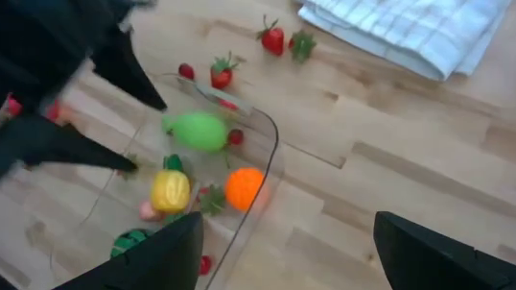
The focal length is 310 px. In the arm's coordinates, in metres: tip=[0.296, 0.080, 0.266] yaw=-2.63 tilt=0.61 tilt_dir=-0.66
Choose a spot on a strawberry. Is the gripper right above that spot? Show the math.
Strawberry: pixel (270, 35)
Spot straight below the gripper: (337, 229)
Offset right in the image ≈ -0.074 m
Offset up in the image ≈ 0.252 m
Image right, in the arm's axes = (cos(yaw), sin(yaw)) = (cos(-2.63), sin(-2.63)) = (-0.872, -0.490)
Image up, in the arm's axes = (-sin(yaw), cos(yaw)) = (0.490, -0.872)
Move = offset right * image right + offset up * image up = -0.074 * (-0.872, -0.490) + 0.252 * (0.490, -0.872) = (0.188, -0.183) m
Goal = tip + move = (0.296, 0.080) + (0.188, -0.183) = (0.484, -0.103) m
Distance to move = sqrt(0.188^2 + (-0.183)^2) = 0.262 m
Lined up (within 0.02 m)? 0.262 >= 0.02, so no
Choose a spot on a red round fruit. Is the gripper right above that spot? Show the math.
Red round fruit: pixel (185, 70)
Spot straight below the gripper: (337, 229)
Offset right in the image ≈ -0.203 m
Offset up in the image ≈ 0.225 m
Image right, in the arm's axes = (cos(yaw), sin(yaw)) = (cos(-2.63), sin(-2.63)) = (-0.872, -0.490)
Image up, in the arm's axes = (-sin(yaw), cos(yaw)) = (0.490, -0.872)
Move = offset right * image right + offset up * image up = -0.203 * (-0.872, -0.490) + 0.225 * (0.490, -0.872) = (0.287, -0.097) m
Goal = tip + move = (0.296, 0.080) + (0.287, -0.097) = (0.583, -0.017) m
Distance to move = sqrt(0.287^2 + (-0.097)^2) = 0.303 m
Lined up (within 0.02 m)? 0.303 >= 0.02, so no
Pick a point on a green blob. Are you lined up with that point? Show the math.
Green blob: pixel (198, 128)
Spot straight below the gripper: (337, 229)
Offset right in the image ≈ -0.150 m
Offset up in the image ≈ 0.116 m
Image right, in the arm's axes = (cos(yaw), sin(yaw)) = (cos(-2.63), sin(-2.63)) = (-0.872, -0.490)
Image up, in the arm's axes = (-sin(yaw), cos(yaw)) = (0.490, -0.872)
Move = offset right * image right + offset up * image up = -0.150 * (-0.872, -0.490) + 0.116 * (0.490, -0.872) = (0.188, -0.028) m
Goal = tip + move = (0.296, 0.080) + (0.188, -0.028) = (0.484, 0.052) m
Distance to move = sqrt(0.188^2 + (-0.028)^2) = 0.190 m
Lined up (within 0.02 m)? 0.190 >= 0.02, so no
